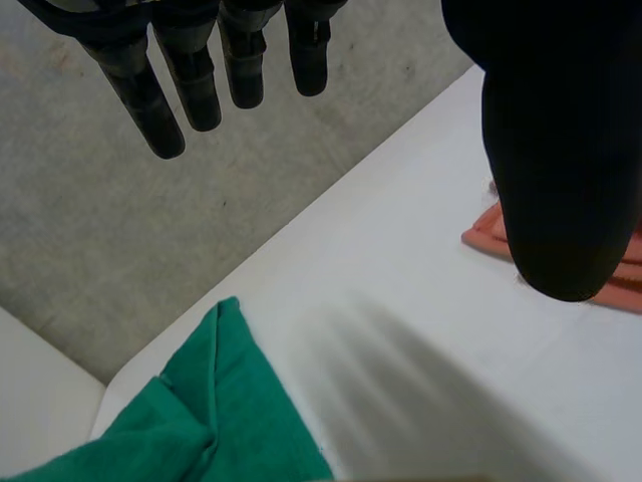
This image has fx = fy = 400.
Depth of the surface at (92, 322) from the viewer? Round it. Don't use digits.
Sixty-five centimetres.
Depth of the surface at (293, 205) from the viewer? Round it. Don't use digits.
Seventy-two centimetres.
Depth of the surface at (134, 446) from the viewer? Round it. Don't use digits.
Thirty centimetres.
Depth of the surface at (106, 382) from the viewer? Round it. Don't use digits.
Sixty-eight centimetres.
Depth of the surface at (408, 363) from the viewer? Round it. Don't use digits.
Twenty-seven centimetres.
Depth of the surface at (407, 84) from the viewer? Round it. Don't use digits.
Seventy-three centimetres.
